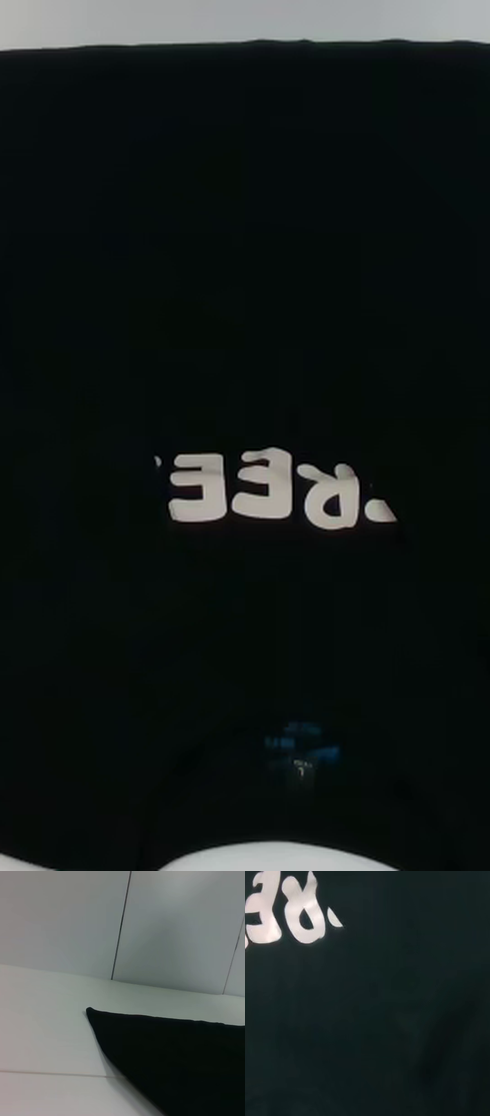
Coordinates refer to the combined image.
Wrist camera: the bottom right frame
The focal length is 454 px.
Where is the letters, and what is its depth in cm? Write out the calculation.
Pixel: (265, 910)
Edges: (260, 871), (270, 942)
Span in the image = √((270 - 260)² + (942 - 871)²) = 72 px
Actual span ≈ 5.1 cm
Depth = focal length × actual span / span in the image = 454 × 5.1 / 72 = 32.2 cm
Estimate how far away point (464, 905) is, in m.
0.242
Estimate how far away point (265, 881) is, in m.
0.324
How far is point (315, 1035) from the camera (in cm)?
30.2
